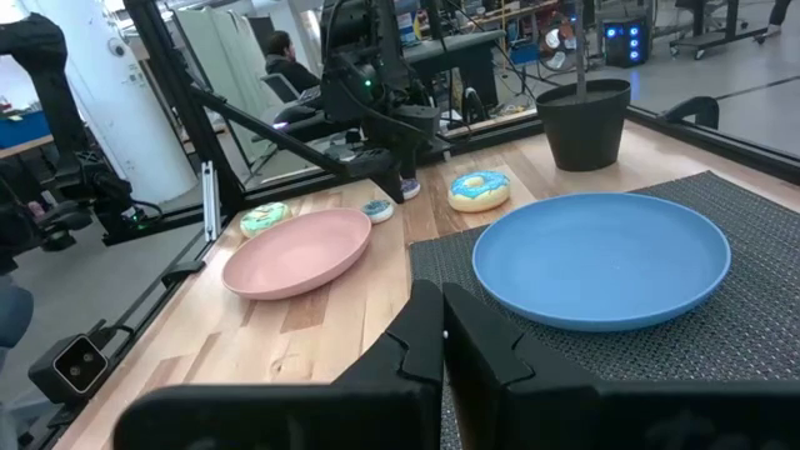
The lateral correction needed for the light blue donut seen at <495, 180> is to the right.
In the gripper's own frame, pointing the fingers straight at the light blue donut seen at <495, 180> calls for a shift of 0.108 m right and 0.069 m down.
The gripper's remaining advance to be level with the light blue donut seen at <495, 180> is 0.423 m.
